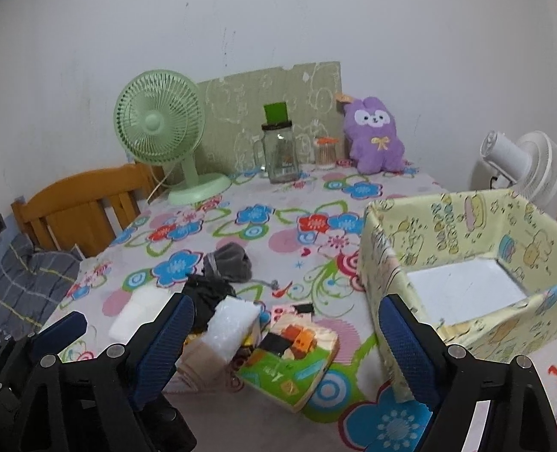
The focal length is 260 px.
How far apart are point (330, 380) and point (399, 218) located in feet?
0.53

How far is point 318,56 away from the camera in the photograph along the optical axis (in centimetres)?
59.5

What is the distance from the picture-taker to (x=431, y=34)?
1.699 feet

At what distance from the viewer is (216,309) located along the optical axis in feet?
0.74

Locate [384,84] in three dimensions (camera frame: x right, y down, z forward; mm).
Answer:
(293, -396, 617)

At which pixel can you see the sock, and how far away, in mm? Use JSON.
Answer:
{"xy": [230, 262], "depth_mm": 310}

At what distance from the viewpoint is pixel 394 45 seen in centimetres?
55.6

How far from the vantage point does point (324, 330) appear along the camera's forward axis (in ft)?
0.66

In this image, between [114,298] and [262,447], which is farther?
[114,298]

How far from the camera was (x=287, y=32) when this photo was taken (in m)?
0.56

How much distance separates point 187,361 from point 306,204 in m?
0.37

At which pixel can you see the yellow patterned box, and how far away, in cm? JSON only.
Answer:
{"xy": [476, 275], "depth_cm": 23.6}

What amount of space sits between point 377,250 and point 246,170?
2.050 feet

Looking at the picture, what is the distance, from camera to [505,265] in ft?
0.74

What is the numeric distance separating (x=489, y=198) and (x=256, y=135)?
0.61 metres

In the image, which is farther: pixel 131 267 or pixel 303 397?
pixel 131 267

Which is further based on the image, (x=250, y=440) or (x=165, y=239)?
(x=165, y=239)

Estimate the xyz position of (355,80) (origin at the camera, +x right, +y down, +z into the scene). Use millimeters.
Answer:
(209, -399, 620)

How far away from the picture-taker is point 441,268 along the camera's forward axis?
25.9cm

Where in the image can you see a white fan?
[519, 164]
